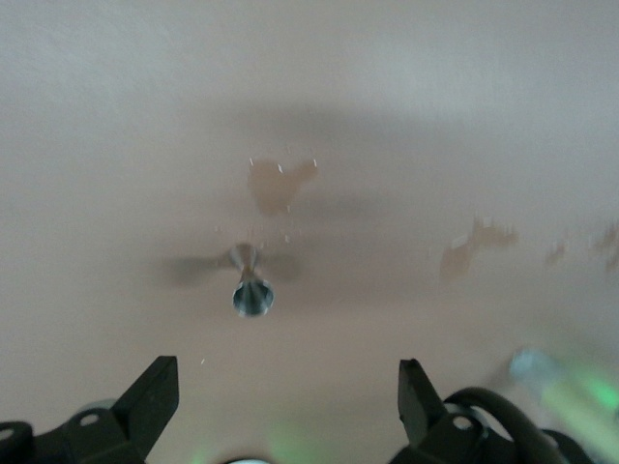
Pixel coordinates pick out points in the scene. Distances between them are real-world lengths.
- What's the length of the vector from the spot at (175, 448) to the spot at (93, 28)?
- ~24.5 inches
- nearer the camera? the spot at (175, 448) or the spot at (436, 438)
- The nearer one is the spot at (436, 438).
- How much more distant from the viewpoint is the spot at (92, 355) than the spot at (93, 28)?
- About 5.2 inches further away.
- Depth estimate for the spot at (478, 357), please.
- It's roughly 29.2 inches from the lens.
